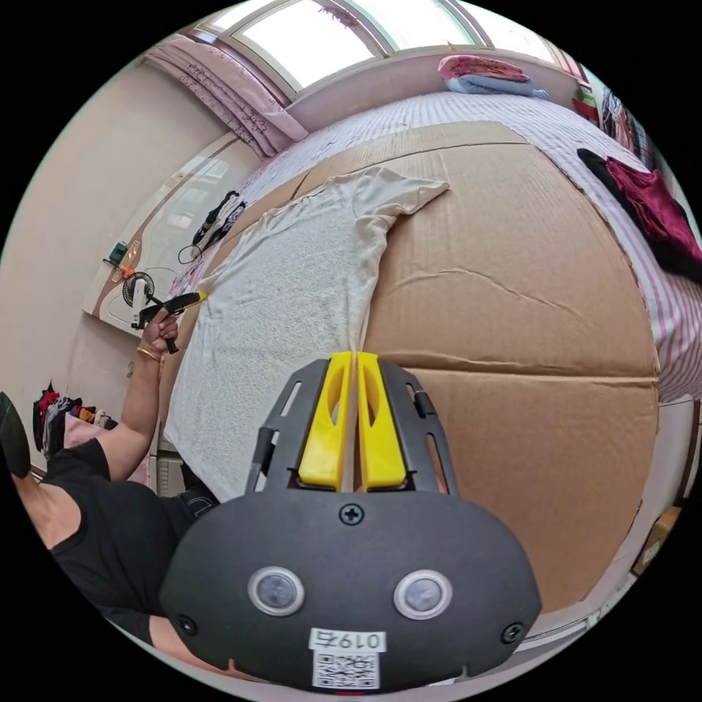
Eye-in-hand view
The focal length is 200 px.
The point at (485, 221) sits 194 millimetres from the camera.
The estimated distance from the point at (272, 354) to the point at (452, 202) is 343 millimetres.
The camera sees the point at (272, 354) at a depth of 282 millimetres.
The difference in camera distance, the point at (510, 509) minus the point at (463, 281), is -80 millimetres.
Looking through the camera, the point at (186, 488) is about 387 millimetres away.
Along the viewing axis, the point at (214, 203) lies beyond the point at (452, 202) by 959 millimetres.
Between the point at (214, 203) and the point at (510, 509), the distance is 2166 millimetres.
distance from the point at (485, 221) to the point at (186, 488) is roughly 850 millimetres
